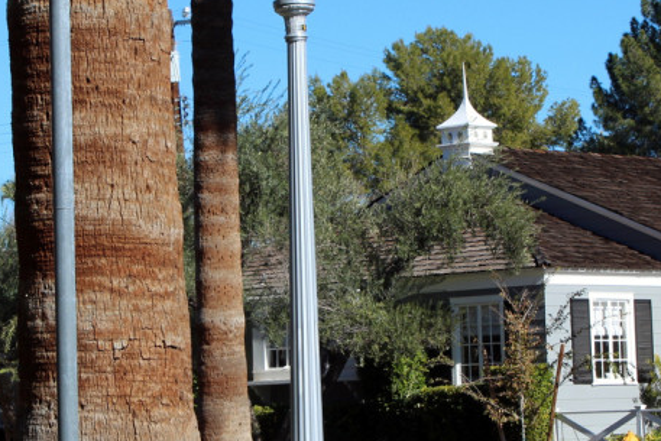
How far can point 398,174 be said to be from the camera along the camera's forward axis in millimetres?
30280

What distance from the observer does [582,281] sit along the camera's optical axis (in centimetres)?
2928

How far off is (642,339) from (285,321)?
7.17 metres

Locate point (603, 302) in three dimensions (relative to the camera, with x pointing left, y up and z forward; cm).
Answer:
(-522, -157, 2974)

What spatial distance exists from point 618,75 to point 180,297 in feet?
205

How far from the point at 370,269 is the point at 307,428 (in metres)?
18.4

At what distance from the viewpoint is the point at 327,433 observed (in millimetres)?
30695

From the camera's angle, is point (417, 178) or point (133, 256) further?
point (417, 178)

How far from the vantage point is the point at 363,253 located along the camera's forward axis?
28086 mm

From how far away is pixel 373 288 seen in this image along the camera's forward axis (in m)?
28.1

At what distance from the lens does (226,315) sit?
2030 cm

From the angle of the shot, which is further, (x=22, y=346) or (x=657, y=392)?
(x=657, y=392)

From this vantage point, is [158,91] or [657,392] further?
[657,392]

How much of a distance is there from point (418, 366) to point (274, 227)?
13.3 feet

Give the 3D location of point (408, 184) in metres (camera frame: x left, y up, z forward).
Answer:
(-1.44, 0.67, 28.65)

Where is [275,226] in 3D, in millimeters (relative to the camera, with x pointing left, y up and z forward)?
(971, -101, 27226)

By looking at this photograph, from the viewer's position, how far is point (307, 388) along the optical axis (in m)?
9.95

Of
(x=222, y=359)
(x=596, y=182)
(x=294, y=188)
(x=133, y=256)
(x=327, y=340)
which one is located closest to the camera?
(x=133, y=256)

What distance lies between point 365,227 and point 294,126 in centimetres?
1816

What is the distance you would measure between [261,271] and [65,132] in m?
22.9

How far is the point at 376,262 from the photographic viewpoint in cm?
2827

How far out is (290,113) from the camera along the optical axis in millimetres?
10218

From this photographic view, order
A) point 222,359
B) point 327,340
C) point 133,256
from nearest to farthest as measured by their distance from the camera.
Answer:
1. point 133,256
2. point 222,359
3. point 327,340
